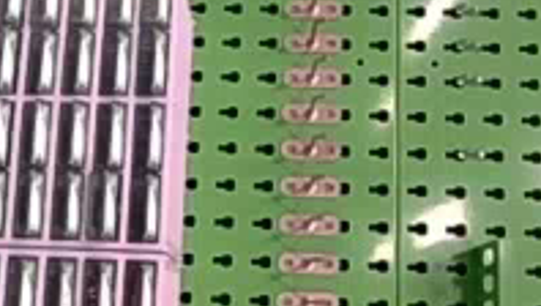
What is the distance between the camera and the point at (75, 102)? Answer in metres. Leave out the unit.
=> 0.641
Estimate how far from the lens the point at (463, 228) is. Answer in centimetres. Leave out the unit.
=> 77.8
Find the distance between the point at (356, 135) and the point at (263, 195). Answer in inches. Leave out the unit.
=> 5.8
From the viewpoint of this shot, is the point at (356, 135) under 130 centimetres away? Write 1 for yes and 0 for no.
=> 1
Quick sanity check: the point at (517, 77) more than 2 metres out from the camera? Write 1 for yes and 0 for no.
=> 0
